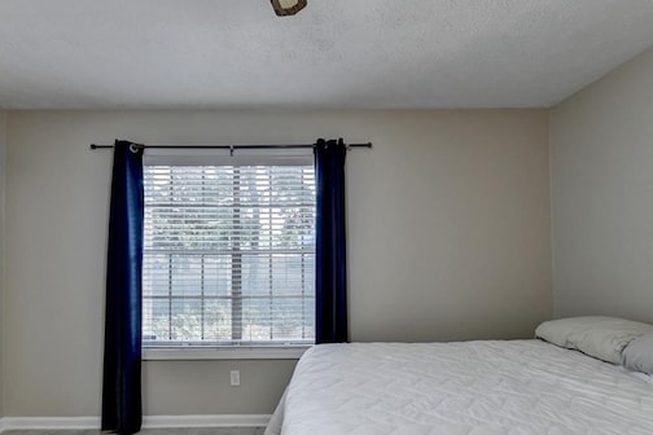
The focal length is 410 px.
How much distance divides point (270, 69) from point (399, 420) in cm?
207

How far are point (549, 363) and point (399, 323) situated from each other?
1.15 m

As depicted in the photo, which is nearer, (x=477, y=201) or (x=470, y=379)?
(x=470, y=379)

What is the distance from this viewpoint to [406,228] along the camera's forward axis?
130 inches

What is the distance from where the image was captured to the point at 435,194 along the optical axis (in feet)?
11.0

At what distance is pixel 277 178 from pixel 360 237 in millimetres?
810

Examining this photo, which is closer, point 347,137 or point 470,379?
point 470,379

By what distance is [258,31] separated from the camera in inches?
84.6

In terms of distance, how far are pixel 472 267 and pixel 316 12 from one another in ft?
7.38

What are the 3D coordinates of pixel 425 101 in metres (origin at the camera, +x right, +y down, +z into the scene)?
(0.73, -0.87, 3.22)

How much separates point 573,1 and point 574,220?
165 cm

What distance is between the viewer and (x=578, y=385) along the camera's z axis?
6.27 ft

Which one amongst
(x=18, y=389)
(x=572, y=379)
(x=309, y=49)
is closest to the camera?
(x=572, y=379)

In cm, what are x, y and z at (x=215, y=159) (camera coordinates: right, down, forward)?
(-88, -45, 321)

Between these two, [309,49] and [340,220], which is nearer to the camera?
[309,49]

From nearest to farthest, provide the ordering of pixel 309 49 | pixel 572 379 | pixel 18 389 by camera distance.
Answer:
pixel 572 379 → pixel 309 49 → pixel 18 389

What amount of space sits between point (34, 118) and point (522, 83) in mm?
3628

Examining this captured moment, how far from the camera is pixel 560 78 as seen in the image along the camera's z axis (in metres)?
2.89

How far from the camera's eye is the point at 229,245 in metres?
3.20

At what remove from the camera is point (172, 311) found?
3119 millimetres

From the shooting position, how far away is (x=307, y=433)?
135cm

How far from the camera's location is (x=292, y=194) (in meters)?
3.28

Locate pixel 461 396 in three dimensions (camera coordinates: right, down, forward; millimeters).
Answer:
(569, 764, 1772)
